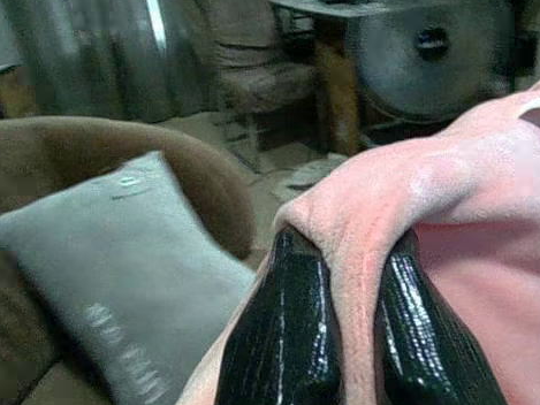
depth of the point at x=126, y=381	57 centimeters
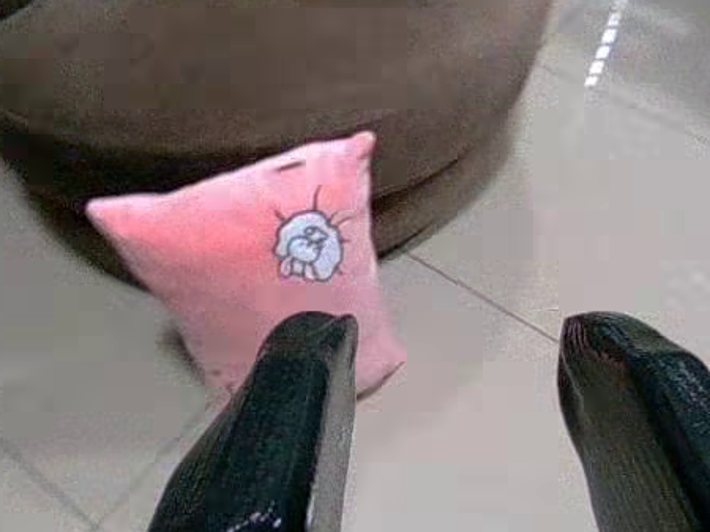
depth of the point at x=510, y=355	90 centimeters
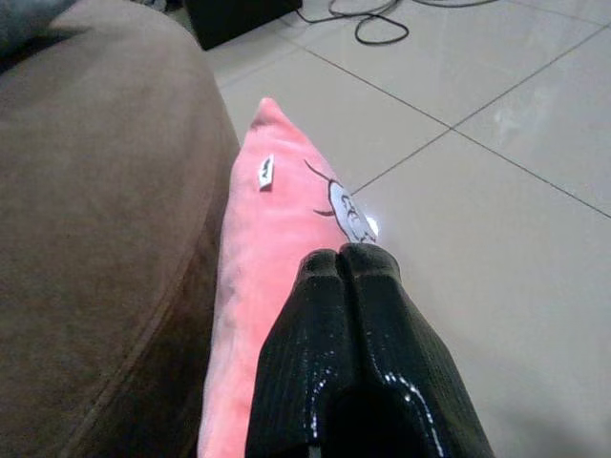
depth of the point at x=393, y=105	91 centimeters
